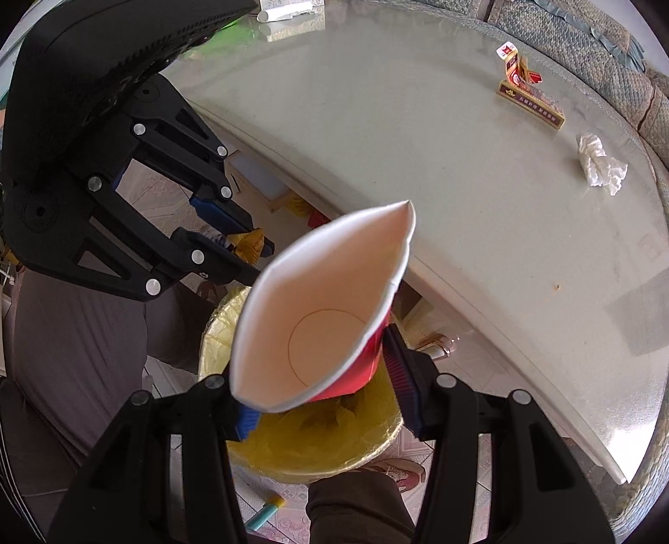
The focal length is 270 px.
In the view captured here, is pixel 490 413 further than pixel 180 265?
No

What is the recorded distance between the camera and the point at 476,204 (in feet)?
0.475

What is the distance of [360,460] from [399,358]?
8.59 inches

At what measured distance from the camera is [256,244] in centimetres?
14.9

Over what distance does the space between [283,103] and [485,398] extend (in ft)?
0.803

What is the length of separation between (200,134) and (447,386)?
0.569 ft

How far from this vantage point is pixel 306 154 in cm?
16.6

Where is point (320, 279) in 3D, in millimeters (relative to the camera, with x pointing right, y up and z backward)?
(-5, -2, -88)

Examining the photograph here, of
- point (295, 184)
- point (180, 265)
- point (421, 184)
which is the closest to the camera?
point (180, 265)

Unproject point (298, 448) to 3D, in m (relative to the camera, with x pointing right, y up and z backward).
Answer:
(-0.047, -0.231, -0.289)

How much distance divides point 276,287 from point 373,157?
4.81 inches

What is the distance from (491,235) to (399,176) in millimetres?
68

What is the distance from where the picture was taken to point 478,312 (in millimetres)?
122

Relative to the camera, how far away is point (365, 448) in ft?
0.785

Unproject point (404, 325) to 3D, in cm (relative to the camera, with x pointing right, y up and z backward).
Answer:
(8.2, -6.3, -29.9)

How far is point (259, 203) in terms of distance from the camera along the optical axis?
0.583 m

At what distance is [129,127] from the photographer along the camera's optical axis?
85 mm

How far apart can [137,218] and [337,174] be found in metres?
0.117

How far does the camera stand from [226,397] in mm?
72

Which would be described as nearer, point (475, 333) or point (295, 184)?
point (475, 333)

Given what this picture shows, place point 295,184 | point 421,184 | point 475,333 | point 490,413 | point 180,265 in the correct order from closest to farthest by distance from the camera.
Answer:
point 490,413 < point 180,265 < point 475,333 < point 421,184 < point 295,184

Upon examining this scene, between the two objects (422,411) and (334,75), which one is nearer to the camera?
(422,411)

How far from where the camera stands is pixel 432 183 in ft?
0.498
